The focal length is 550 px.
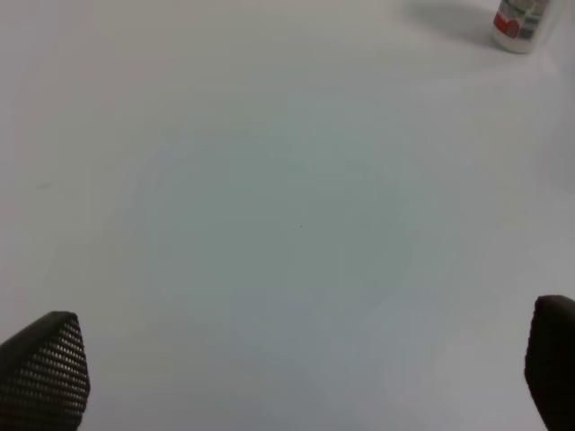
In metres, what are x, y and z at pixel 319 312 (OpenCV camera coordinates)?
(0.020, 0.065, 0.373)

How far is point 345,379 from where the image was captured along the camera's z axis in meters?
0.35

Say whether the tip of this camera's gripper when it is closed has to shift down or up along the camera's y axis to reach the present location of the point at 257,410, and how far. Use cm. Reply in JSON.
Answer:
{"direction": "down", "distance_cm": 9.0}

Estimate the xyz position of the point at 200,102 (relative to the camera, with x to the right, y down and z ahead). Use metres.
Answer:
(-0.079, -0.101, 0.484)

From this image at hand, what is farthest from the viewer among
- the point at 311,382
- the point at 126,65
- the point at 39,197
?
the point at 126,65

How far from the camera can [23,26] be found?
535 mm

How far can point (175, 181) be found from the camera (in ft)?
1.42

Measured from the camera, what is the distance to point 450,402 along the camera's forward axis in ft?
1.12

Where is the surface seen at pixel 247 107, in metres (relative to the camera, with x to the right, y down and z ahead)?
(-0.037, -0.096, 0.482)

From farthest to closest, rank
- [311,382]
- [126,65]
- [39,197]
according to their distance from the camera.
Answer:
[126,65], [39,197], [311,382]

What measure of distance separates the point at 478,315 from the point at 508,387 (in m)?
0.05

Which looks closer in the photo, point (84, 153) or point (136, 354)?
point (136, 354)

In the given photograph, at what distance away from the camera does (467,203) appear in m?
0.43

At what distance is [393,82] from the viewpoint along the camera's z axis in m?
0.51

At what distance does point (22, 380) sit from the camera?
0.311 feet

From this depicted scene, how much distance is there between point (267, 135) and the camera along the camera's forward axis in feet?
1.52

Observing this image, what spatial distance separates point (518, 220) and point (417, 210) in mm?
77

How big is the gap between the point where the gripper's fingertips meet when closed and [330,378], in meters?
0.24

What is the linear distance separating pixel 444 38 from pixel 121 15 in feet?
1.05

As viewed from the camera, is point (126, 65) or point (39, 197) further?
point (126, 65)

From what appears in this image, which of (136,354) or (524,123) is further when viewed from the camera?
(524,123)

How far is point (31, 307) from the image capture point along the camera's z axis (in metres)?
0.37

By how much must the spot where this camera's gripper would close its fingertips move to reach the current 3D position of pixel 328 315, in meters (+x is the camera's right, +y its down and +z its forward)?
(0.022, 0.039, 0.252)

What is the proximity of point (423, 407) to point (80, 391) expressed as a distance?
26.8 centimetres

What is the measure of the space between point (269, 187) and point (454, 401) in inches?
7.98

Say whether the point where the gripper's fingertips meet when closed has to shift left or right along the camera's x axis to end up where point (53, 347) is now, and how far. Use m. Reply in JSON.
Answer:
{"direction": "left", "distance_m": 0.049}

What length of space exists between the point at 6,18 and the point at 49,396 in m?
0.55
